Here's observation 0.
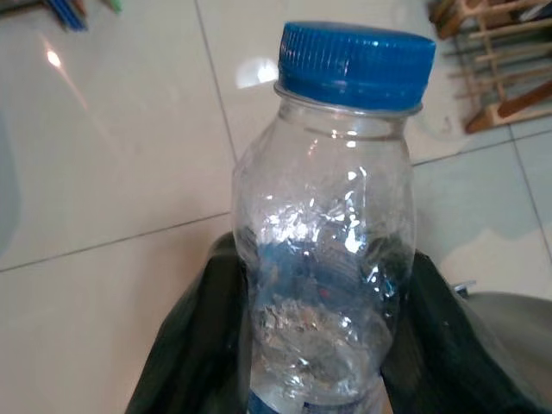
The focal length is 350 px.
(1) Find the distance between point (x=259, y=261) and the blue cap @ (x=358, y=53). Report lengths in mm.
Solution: Roughly 45 mm.
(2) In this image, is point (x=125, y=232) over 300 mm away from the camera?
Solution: Yep.
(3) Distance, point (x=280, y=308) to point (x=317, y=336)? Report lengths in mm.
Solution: Roughly 10 mm.
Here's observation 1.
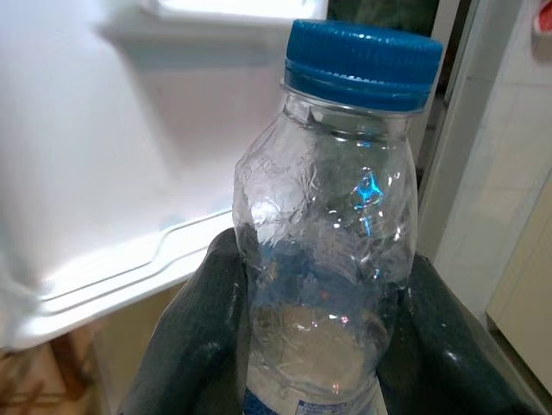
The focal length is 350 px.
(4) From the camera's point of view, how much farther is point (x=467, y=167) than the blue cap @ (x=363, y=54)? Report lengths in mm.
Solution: Roughly 820 mm.
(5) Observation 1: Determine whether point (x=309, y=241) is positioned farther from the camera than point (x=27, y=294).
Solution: Nope.
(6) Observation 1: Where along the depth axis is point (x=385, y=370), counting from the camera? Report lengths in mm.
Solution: Roughly 75 mm.
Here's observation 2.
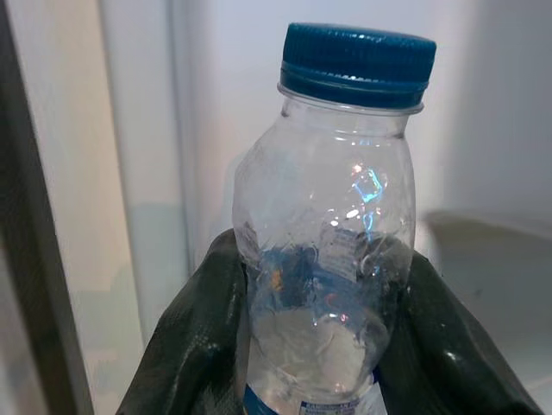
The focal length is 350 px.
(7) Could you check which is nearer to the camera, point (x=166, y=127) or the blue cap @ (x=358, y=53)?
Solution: The blue cap @ (x=358, y=53).
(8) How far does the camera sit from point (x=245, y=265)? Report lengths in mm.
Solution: Roughly 77 mm.
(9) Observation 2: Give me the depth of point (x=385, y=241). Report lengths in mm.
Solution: Roughly 72 mm.
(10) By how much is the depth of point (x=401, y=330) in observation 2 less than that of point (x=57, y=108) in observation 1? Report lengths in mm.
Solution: 181 mm.
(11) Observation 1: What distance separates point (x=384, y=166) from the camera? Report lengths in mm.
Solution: Roughly 70 mm.
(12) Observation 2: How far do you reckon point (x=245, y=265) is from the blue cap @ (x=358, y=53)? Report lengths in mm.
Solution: Roughly 48 mm.
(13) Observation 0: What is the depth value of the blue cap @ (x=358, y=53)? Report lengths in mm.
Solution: Roughly 61 mm.
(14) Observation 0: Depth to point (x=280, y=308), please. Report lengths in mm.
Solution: Roughly 76 mm.
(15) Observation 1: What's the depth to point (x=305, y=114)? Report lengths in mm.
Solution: Roughly 69 mm.
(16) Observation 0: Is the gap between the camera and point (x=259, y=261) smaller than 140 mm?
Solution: Yep.
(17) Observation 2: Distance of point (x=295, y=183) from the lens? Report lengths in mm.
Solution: Roughly 76 mm.
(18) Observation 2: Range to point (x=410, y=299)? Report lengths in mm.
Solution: Roughly 68 mm.
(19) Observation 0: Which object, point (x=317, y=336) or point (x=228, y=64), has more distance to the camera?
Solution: Point (x=228, y=64).
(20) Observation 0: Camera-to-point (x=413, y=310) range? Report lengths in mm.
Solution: Roughly 68 mm.
